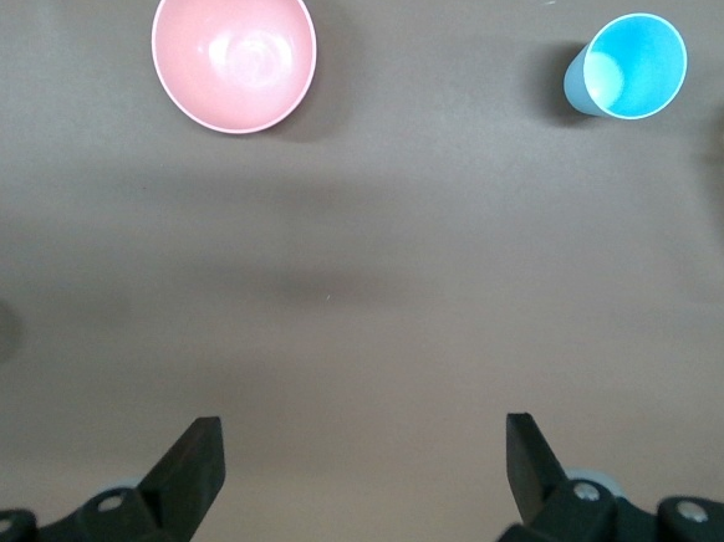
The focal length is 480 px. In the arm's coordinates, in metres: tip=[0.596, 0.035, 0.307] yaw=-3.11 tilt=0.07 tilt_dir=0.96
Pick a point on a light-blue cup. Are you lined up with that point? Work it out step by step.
Light-blue cup: at (626, 75)
Going straight down, the gripper lands at: (397, 253)
Gap right in the picture ≈ 0.205 m
Gap up in the picture ≈ 0.162 m
Picture right, in the arm's axes = (cos(yaw), sin(yaw)) = (cos(-3.11), sin(-3.11)) = (-1.000, -0.032)
Picture up, in the arm's axes = (-sin(yaw), cos(yaw)) = (0.032, -1.000)
Move = gap right × picture right + gap up × picture up = 0.205 × (-1.000, -0.032) + 0.162 × (0.032, -1.000) = (-0.200, -0.169) m
Target = tip + move = (0.596, 0.035) + (-0.200, -0.169) = (0.396, -0.134) m
Length of the move = √((-0.200)² + (-0.169)²) = 0.262 m
Lined up (within 0.02 m)? 0.262 ≥ 0.02, so no
